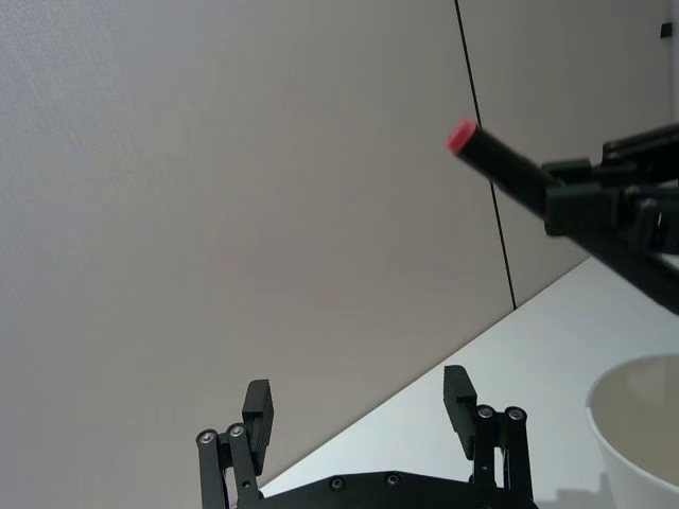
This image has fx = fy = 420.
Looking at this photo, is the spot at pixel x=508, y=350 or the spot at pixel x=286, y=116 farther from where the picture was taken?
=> The spot at pixel x=508, y=350.
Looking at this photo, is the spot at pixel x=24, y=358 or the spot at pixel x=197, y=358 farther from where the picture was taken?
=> The spot at pixel x=197, y=358.
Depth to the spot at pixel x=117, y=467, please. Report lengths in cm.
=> 31.0 cm.
